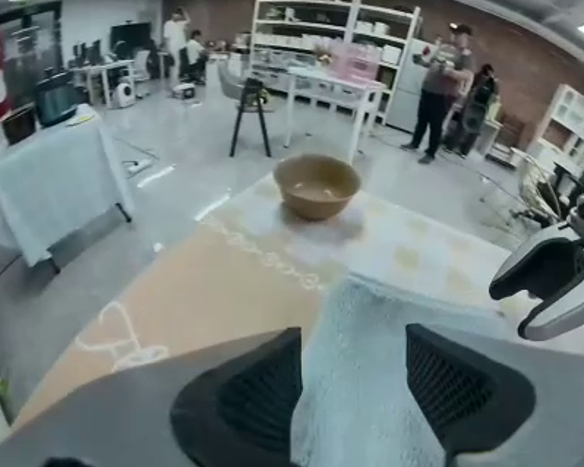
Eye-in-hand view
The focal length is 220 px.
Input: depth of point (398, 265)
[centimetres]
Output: 23.6 cm, roughly.
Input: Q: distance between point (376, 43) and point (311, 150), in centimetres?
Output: About 247.1 cm apart.
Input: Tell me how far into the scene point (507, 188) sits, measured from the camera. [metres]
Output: Close to 2.070 m.
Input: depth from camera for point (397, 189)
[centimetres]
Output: Close to 183.7 cm.
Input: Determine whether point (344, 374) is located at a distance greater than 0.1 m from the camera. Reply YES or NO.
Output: YES
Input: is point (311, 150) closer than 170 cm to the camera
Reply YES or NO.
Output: NO
